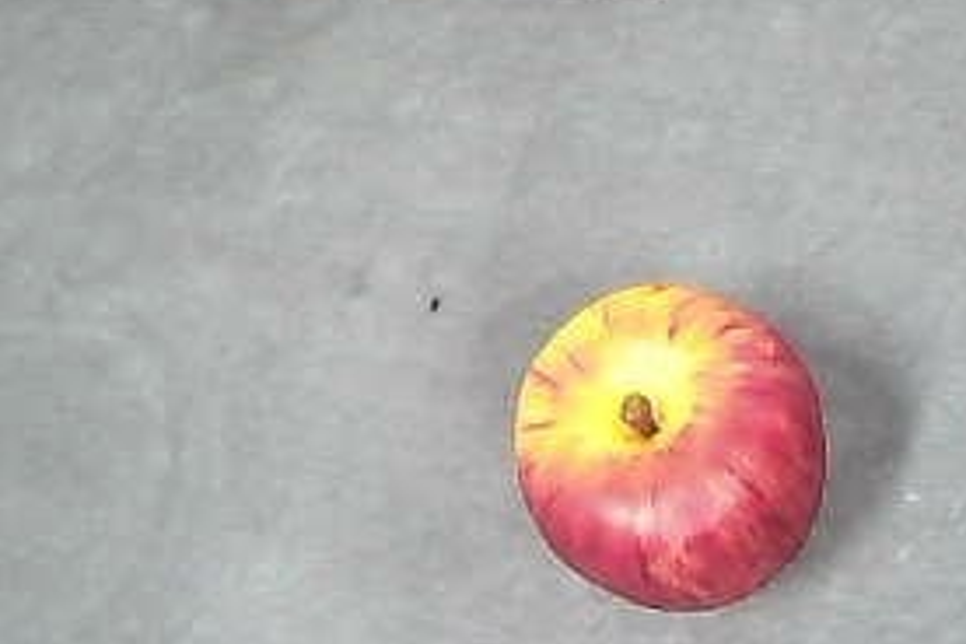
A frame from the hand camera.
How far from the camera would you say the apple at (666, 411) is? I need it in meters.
The range from the camera to the apple at (666, 411) is 0.348 m.
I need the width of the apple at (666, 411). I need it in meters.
The real-world width of the apple at (666, 411) is close to 0.068 m.
